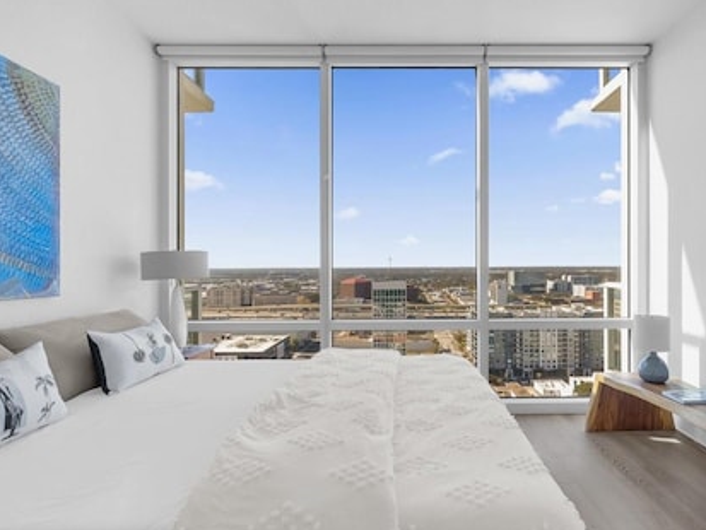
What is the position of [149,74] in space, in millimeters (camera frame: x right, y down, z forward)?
(-1531, -1458, 3962)

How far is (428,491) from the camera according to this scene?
1.15 metres

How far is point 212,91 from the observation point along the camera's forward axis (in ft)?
13.8

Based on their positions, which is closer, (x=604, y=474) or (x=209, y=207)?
(x=604, y=474)

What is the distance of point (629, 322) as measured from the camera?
12.2 feet

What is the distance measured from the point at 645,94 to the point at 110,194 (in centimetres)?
402

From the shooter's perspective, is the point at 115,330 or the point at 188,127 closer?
the point at 115,330

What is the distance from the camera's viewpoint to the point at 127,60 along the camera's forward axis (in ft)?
11.9

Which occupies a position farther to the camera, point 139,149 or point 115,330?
point 139,149

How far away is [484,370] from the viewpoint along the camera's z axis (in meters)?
3.82

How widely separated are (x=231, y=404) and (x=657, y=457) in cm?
252

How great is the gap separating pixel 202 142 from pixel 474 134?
7.36 ft

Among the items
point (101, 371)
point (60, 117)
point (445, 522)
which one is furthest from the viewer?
point (60, 117)

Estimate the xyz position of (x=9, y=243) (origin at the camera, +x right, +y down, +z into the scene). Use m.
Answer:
(-1.57, -0.10, 2.46)

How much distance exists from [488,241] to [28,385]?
3058 mm

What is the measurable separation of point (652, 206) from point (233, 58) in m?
3.51

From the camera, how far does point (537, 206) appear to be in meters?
3.87

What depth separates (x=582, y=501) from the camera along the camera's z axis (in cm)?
227

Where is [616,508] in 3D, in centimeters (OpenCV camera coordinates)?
(127, 117, 218)

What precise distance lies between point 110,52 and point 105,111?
16.2 inches

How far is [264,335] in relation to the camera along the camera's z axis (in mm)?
4056

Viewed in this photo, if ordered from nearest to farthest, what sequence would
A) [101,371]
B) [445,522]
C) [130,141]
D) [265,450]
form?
[445,522]
[265,450]
[101,371]
[130,141]

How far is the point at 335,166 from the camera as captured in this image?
4.05 m
